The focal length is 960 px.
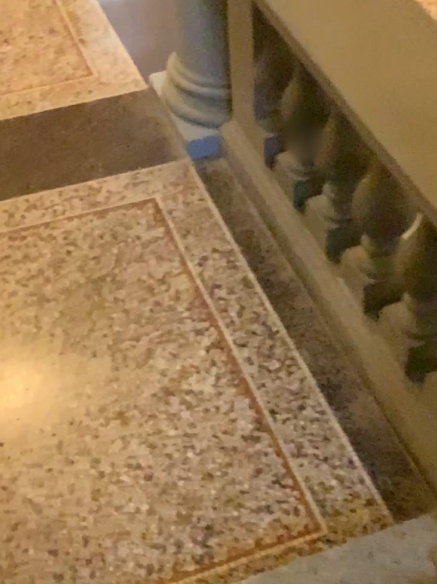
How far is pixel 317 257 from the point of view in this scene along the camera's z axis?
119 inches

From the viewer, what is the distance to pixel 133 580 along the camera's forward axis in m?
2.33

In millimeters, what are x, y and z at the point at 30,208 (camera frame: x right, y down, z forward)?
(-675, -298, 3516)

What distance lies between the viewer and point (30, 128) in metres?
3.90

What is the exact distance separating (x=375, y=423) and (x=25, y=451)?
3.21 feet

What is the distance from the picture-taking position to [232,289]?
312cm

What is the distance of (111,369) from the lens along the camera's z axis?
289 cm

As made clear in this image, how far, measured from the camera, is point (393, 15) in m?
2.53

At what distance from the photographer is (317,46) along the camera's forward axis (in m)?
2.42

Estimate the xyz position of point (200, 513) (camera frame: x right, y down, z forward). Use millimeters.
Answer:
(-47, 579, 2479)

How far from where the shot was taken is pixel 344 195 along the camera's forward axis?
9.49 feet

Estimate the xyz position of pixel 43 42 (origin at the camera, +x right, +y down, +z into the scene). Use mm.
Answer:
(-792, -1130, 4498)

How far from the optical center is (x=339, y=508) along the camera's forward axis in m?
2.43
